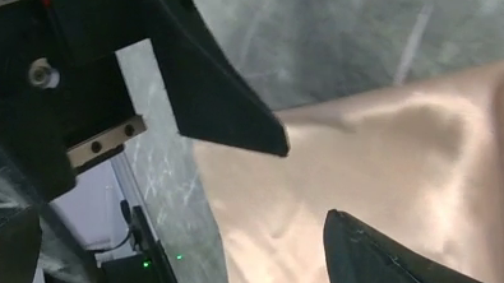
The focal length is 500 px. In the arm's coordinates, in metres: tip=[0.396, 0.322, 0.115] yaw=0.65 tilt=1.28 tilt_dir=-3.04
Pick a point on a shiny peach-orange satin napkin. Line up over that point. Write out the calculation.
Shiny peach-orange satin napkin: pixel (424, 158)
Spot straight below the gripper: (431, 180)
Gap right in the image ≈ -0.005 m
Gap up in the image ≈ 0.006 m
Image right, in the arm's axes = (cos(yaw), sin(yaw)) = (cos(0.65), sin(0.65)) = (0.796, 0.605)
Image up, in the arm's axes = (-sin(yaw), cos(yaw)) = (-0.605, 0.796)
Move = gap right × image right + gap up × image up = -0.005 × (0.796, 0.605) + 0.006 × (-0.605, 0.796) = (-0.008, 0.002) m
Goal = tip + move = (0.396, 0.322) + (-0.008, 0.002) = (0.388, 0.324) m
Length of the move = √((-0.008)² + 0.002²) = 0.008 m
Lined up to begin with (within 0.02 m)? 0.008 < 0.02, so yes
